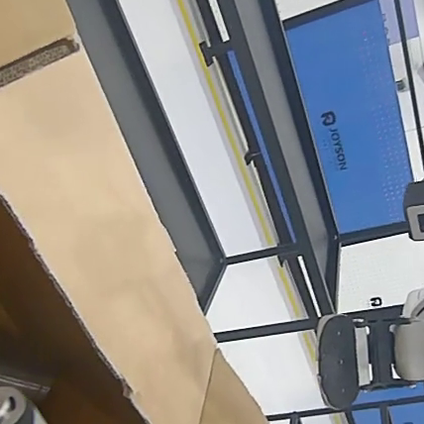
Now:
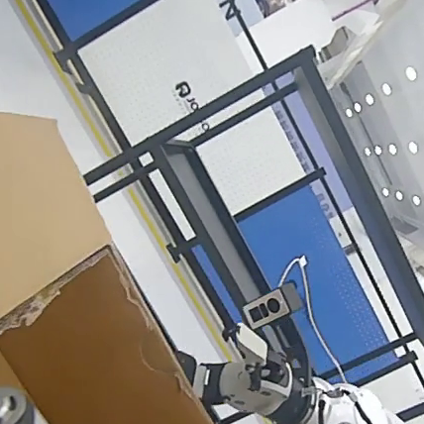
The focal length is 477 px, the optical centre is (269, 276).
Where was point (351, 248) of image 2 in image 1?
[404, 84]
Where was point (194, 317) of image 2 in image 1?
[219, 134]
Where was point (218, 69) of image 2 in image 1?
out of view
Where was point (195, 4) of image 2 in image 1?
out of view
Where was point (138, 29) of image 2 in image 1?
out of view
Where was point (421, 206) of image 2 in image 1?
out of view
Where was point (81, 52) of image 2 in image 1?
out of view
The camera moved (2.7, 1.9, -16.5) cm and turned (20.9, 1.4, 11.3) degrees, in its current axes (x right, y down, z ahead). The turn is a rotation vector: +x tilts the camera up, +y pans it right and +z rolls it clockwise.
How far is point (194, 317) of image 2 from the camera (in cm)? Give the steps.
Match in image 1: (219, 134)
Lens distortion: small
Without the rotation = (219, 134) rotated by (-20.9, -1.4, -11.3) degrees = (200, 324)
Disparity in y = 324 - 317 = 7 px, too small to triangulate
Depth ≈ 323.5 cm
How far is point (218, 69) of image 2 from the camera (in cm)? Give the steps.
Match in image 1: out of view, so can't triangulate
Depth ≈ 286.8 cm
